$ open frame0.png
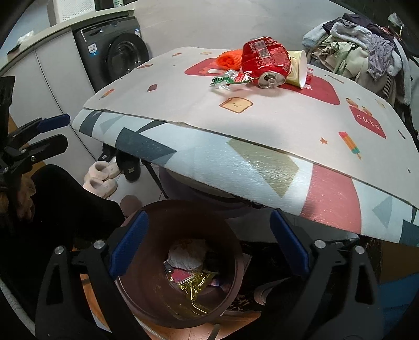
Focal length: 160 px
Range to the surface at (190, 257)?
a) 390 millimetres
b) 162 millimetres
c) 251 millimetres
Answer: a) 390 millimetres
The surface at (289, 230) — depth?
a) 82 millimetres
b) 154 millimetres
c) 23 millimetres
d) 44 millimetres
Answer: a) 82 millimetres
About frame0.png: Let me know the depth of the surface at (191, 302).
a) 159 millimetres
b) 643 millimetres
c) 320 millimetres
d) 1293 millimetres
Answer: c) 320 millimetres
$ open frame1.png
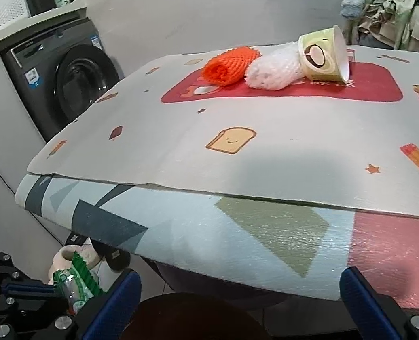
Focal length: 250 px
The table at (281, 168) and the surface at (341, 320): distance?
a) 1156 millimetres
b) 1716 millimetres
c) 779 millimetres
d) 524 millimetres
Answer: d) 524 millimetres
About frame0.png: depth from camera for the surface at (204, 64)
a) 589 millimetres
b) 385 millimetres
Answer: b) 385 millimetres
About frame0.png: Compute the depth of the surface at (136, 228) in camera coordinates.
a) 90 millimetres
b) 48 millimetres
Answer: a) 90 millimetres
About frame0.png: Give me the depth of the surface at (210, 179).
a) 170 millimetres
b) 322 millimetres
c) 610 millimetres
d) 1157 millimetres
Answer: a) 170 millimetres
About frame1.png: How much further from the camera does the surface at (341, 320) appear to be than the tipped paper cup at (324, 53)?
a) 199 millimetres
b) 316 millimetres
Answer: a) 199 millimetres
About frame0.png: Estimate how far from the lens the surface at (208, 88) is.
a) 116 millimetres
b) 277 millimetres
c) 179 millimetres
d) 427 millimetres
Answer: b) 277 millimetres
